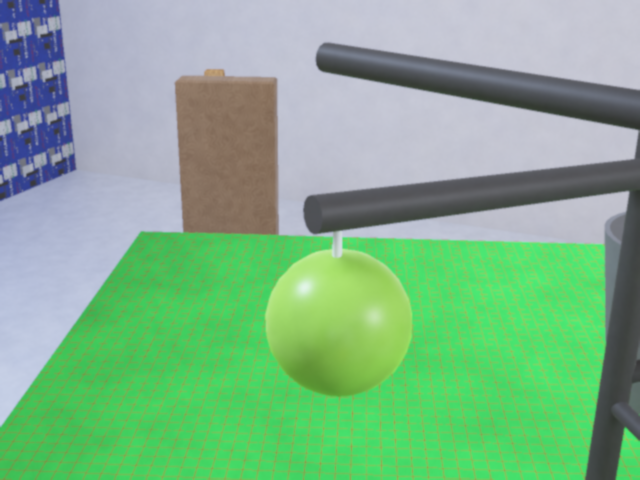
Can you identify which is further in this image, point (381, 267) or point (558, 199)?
point (558, 199)

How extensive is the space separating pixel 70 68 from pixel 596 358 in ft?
12.30

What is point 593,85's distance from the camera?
0.957 ft

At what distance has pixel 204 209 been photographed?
1.67 m

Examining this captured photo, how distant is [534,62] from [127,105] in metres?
1.90

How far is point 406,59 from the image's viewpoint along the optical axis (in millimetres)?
342

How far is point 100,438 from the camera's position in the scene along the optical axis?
1.716 ft

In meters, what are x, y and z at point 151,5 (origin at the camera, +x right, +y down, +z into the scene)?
(-0.754, -1.050, 3.688)

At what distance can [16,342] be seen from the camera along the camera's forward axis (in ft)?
8.18

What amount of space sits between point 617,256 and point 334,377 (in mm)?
266

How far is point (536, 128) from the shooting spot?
3.22m

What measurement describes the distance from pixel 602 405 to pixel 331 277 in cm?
15.2

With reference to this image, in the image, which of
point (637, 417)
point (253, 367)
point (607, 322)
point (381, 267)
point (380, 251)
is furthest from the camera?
point (380, 251)

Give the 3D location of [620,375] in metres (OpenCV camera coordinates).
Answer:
(0.114, 0.051, 0.311)

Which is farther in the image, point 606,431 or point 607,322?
point 607,322

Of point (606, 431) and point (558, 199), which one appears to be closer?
point (558, 199)

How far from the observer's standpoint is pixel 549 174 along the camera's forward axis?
10.24 inches

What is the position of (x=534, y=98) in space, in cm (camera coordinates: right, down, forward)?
(7.9, -5.2, 30.3)

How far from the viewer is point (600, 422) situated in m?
0.32

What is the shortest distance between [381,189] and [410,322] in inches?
1.52

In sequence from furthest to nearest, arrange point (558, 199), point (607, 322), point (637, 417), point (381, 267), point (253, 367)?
point (253, 367) > point (607, 322) > point (637, 417) > point (558, 199) > point (381, 267)

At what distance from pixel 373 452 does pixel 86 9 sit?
3.70m

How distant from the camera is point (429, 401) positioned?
566 mm
